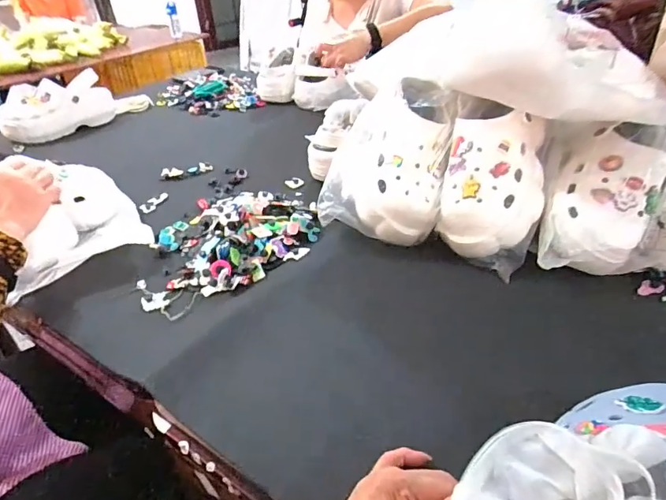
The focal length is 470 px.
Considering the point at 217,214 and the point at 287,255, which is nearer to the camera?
the point at 287,255

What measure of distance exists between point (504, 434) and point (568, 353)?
1.177ft

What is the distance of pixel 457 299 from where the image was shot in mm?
650

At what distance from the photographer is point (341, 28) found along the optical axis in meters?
1.506

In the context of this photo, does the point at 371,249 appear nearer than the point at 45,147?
Yes

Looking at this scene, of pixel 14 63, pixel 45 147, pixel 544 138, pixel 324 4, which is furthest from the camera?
pixel 14 63

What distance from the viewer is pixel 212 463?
439 mm

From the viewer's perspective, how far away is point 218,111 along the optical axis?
1.249 metres

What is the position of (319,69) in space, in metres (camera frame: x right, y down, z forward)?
(-0.035, -0.475, 1.224)

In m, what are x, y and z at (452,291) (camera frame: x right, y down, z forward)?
(0.167, 0.058, 0.655)

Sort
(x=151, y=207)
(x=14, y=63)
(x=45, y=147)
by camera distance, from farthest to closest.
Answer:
1. (x=14, y=63)
2. (x=45, y=147)
3. (x=151, y=207)

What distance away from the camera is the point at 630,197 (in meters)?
0.574

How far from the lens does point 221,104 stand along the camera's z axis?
1.269 m

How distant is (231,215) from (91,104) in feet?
2.271

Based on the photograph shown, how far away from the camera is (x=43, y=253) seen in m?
0.670

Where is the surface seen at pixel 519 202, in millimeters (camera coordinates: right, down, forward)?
(244, -62, 609)

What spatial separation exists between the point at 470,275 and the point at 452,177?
0.446 ft

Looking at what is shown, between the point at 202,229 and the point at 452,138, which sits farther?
the point at 202,229

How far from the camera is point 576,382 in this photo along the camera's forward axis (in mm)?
587

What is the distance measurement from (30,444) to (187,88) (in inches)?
39.79

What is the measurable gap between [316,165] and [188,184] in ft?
0.815

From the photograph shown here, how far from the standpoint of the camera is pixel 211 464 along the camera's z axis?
1.440 feet

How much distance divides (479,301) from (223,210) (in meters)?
0.409
